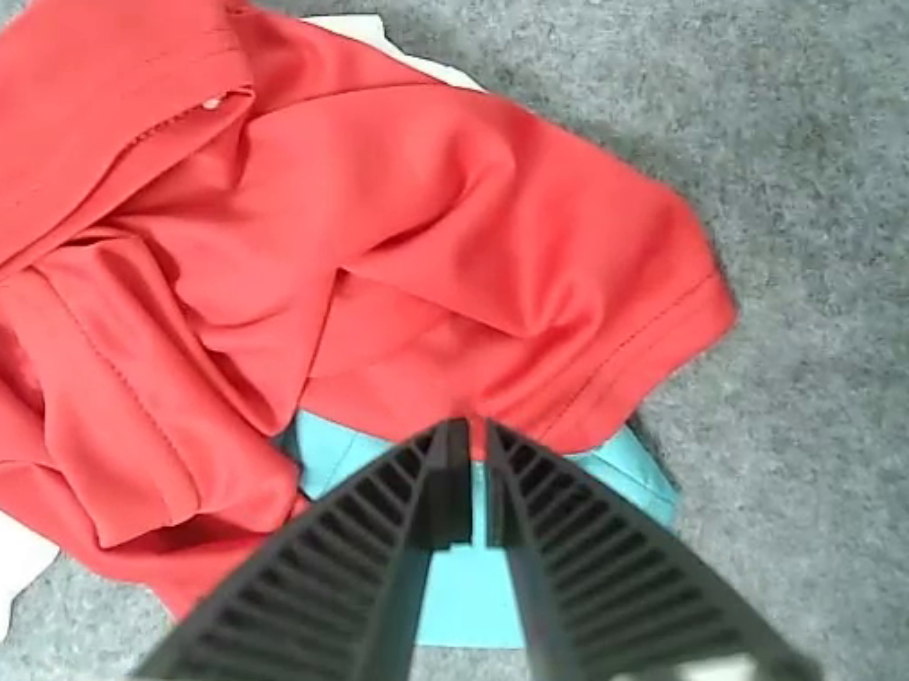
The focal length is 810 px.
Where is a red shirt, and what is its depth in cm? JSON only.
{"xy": [225, 220], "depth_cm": 22.3}
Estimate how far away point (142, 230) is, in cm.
21.9
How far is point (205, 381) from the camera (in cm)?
21.4
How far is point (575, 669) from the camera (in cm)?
8.2
